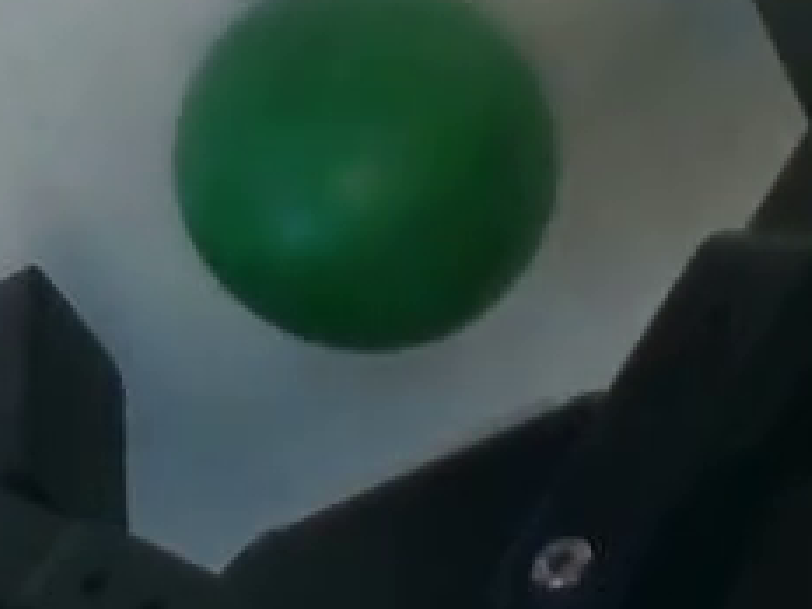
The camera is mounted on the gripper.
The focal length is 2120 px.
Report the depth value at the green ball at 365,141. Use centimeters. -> 22.3
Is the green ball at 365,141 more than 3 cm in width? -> yes
